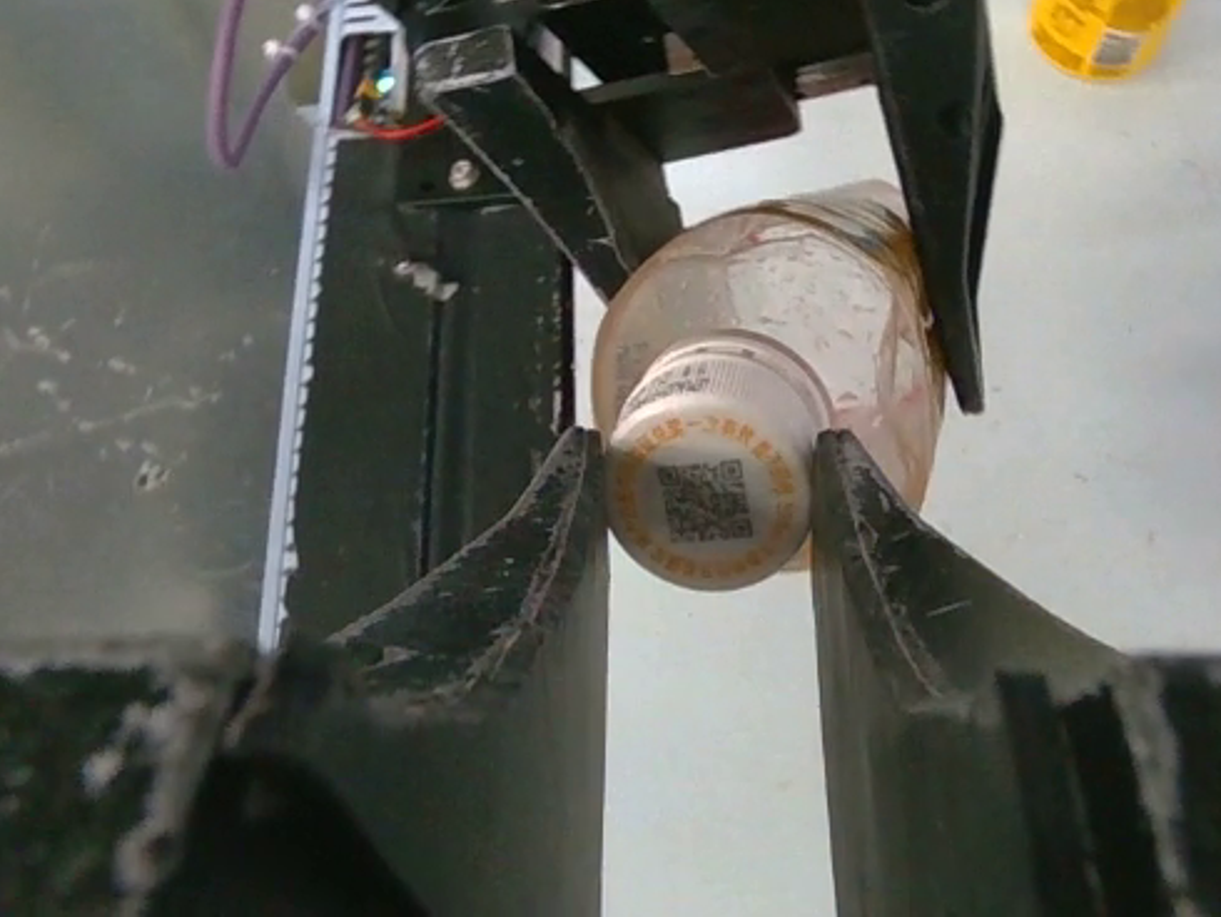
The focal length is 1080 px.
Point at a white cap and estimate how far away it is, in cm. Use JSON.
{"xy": [723, 417], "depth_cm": 13.4}
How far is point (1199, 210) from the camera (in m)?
0.512
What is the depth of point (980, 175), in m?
0.234
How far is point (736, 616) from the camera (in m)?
0.445
